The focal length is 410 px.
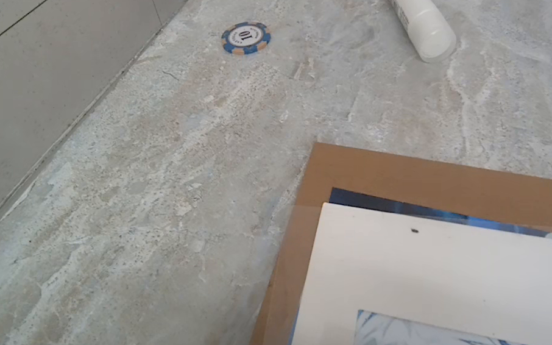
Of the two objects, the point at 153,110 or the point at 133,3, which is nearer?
the point at 153,110

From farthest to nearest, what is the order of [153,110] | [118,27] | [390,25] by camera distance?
[118,27] → [390,25] → [153,110]

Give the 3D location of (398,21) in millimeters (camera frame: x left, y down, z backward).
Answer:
(-99, -114, -324)

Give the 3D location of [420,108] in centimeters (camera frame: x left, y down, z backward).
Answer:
(-9.2, -3.8, -25.5)

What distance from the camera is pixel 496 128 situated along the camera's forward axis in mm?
235

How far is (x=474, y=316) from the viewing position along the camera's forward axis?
17.1 centimetres

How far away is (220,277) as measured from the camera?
0.202 m

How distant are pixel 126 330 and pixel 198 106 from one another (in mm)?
145

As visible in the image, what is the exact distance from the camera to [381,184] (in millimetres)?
219

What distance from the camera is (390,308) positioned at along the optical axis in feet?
0.583

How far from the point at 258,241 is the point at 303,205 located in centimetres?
3.0

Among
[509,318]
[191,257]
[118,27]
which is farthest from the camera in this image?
[118,27]

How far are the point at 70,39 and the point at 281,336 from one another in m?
0.274

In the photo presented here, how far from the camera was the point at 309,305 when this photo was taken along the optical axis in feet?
0.607

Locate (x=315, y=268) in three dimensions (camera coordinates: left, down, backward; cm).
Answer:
(-1.9, 4.2, -19.5)

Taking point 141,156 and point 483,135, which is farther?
point 141,156

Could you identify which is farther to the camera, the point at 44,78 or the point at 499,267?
the point at 44,78

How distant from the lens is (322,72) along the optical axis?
292mm

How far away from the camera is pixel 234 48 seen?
1.071ft

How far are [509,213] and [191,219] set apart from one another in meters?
0.163

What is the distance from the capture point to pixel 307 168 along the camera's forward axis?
0.234 metres

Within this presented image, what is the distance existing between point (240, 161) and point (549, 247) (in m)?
0.164

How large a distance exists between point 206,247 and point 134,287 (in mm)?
38
